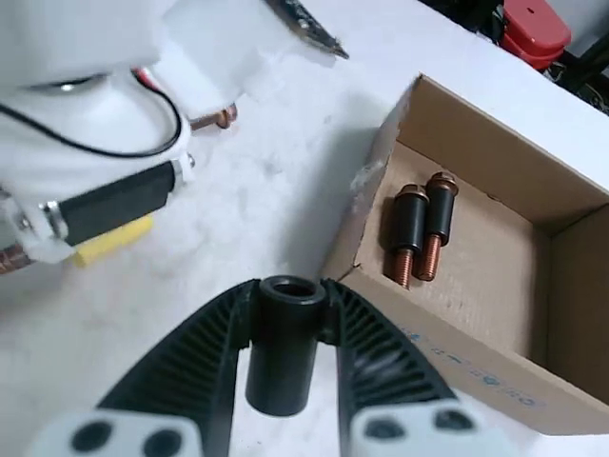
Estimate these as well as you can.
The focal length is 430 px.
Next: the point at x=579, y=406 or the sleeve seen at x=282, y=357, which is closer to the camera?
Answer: It's the sleeve seen at x=282, y=357.
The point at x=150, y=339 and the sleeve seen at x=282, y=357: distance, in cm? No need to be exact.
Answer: That's roughly 9 cm.
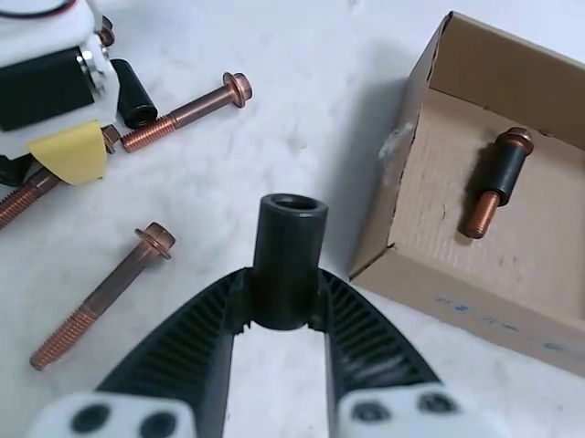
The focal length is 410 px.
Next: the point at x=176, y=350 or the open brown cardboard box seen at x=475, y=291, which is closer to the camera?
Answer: It's the point at x=176, y=350.
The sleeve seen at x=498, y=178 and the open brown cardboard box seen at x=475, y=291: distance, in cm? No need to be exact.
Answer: That's roughly 9 cm.
